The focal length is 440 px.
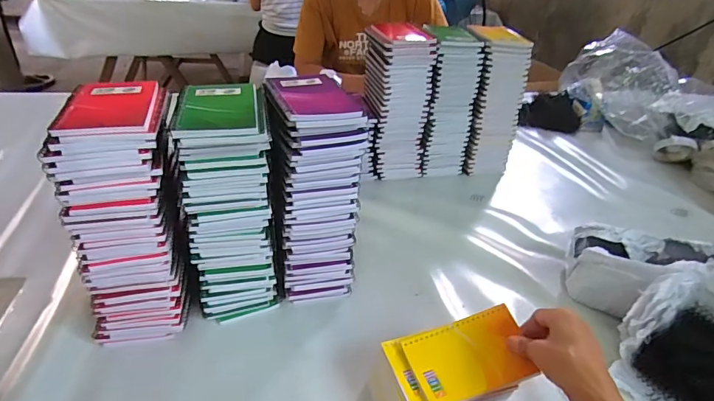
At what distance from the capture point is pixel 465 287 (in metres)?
0.67

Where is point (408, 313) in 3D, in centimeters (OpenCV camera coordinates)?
(7.2, 15.8, 61.1)

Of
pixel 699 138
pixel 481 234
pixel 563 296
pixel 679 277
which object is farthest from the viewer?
pixel 699 138

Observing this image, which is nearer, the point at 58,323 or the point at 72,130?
the point at 72,130

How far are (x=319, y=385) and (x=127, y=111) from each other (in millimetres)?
369

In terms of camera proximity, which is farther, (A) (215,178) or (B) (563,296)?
(B) (563,296)

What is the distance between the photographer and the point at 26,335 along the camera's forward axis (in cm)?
54.0

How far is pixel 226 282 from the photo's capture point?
1.823ft

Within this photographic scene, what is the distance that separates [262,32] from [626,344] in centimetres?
218.5

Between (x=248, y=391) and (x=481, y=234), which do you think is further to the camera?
(x=481, y=234)

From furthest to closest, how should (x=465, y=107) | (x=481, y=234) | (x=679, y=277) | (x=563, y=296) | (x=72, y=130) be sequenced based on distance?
(x=465, y=107), (x=481, y=234), (x=563, y=296), (x=679, y=277), (x=72, y=130)

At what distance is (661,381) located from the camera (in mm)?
516

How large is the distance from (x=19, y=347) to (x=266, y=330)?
11.52 inches

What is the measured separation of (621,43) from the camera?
98.9 cm

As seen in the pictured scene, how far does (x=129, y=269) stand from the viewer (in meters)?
0.49

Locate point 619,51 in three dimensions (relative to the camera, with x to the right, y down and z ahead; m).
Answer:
(0.587, -0.332, 0.975)

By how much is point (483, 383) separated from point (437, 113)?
21.45 inches

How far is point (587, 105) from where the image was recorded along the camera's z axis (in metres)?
1.18

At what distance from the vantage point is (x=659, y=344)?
0.52m

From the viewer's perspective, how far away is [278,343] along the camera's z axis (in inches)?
21.46

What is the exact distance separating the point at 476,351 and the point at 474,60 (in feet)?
1.83

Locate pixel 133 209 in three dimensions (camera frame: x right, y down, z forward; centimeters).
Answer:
(-23.5, 1.0, 45.9)

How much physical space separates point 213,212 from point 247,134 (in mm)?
111
